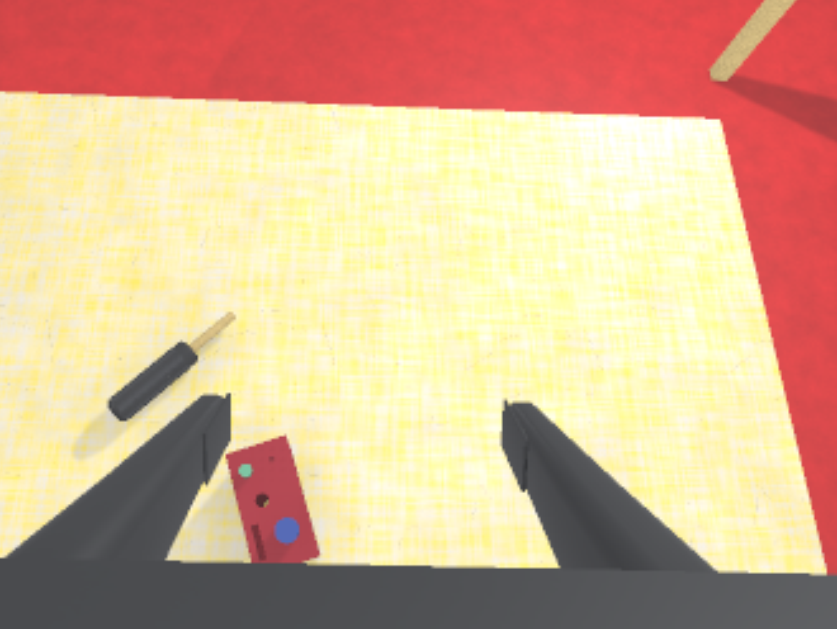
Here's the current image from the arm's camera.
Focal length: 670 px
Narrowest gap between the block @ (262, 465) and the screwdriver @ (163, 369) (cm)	8.3
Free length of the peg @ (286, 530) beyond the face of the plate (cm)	1.0
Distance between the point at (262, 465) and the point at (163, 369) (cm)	12.5
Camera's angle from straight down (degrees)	20
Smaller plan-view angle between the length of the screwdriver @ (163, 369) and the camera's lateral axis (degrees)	45
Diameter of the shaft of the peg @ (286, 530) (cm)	1.6
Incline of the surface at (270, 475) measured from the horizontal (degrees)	1
